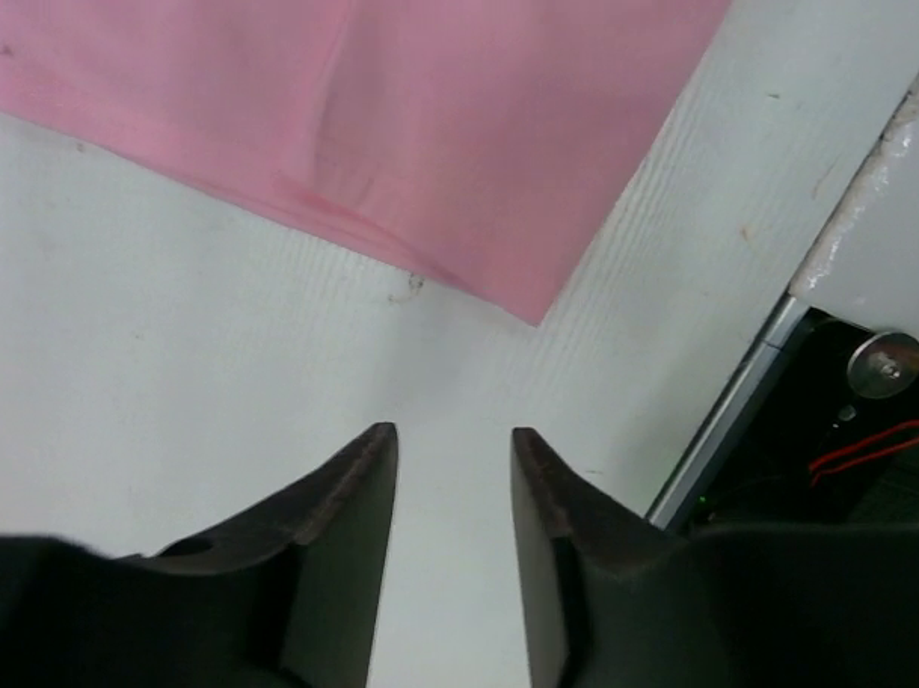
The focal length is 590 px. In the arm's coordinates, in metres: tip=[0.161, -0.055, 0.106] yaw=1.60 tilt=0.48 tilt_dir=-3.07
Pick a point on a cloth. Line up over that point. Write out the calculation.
Cloth: pixel (454, 139)
Going straight down, the gripper lands at: (468, 319)
Gap right in the picture: about -0.004 m
Gap up in the picture: about 0.067 m
Picture right, in the arm's axes = (cos(yaw), sin(yaw)) = (cos(1.60), sin(1.60)) = (-0.029, 1.000)
Picture up, in the arm's axes = (-sin(yaw), cos(yaw)) = (-1.000, -0.029)
Move = gap right * picture right + gap up * picture up = -0.004 * (-0.029, 1.000) + 0.067 * (-1.000, -0.029) = (-0.067, -0.006) m
New position = tip + move = (0.161, -0.055) + (-0.067, -0.006) = (0.094, -0.061) m
Length of the move = sqrt((-0.067)^2 + (-0.006)^2) = 0.067 m
Lined up before the move (within 0.02 m)? 0.067 >= 0.02, so no
